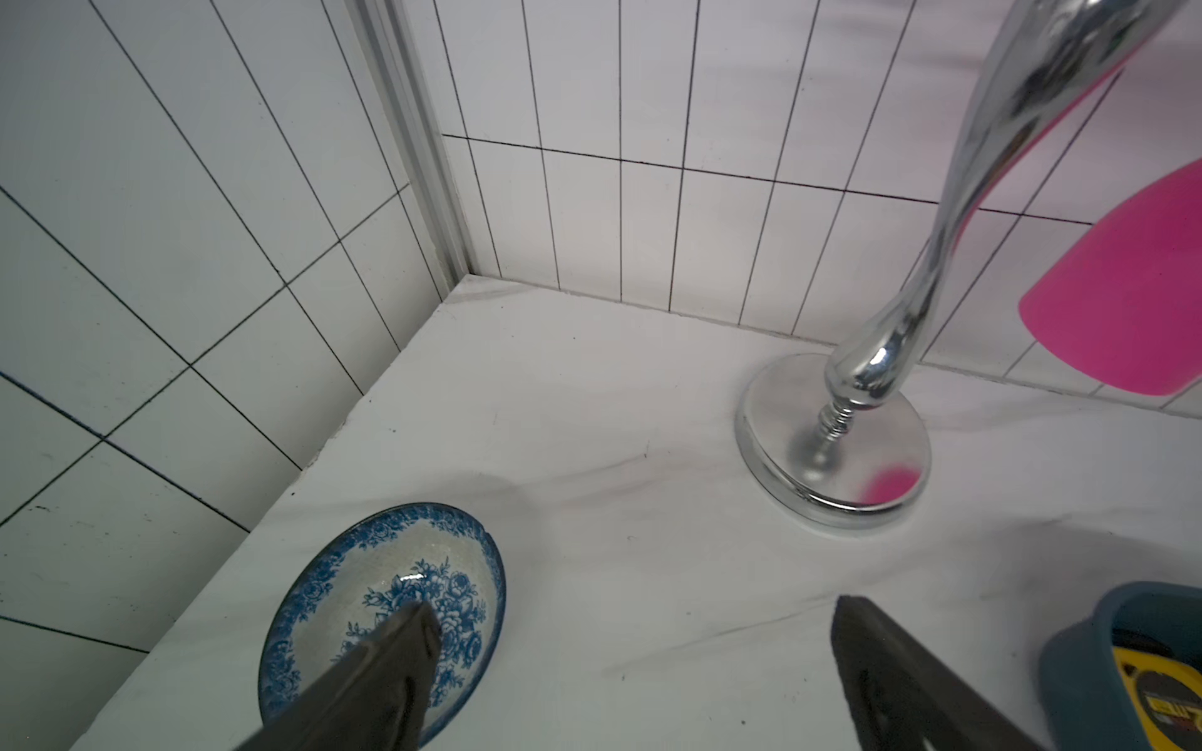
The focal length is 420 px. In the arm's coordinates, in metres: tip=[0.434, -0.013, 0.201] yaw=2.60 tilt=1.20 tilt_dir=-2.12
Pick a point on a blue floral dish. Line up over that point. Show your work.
Blue floral dish: pixel (339, 586)
Spot straight below the gripper: (608, 713)
Offset right in the image ≈ -0.166 m
Offset up in the image ≈ 0.057 m
Image right, in the arm's axes = (cos(yaw), sin(yaw)) = (cos(2.60), sin(2.60)) = (-0.857, 0.516)
Image up, in the arm's axes = (-sin(yaw), cos(yaw)) = (-0.516, -0.857)
Move = offset right × image right + offset up × image up = -0.166 × (-0.857, 0.516) + 0.057 × (-0.516, -0.857) = (0.113, -0.135) m
Goal = tip + move = (0.434, -0.013) + (0.113, -0.135) = (0.547, -0.148) m
Distance to move = √(0.113² + (-0.135)²) = 0.176 m
Lined up before the move (within 0.02 m)? 0.176 ≥ 0.02, so no
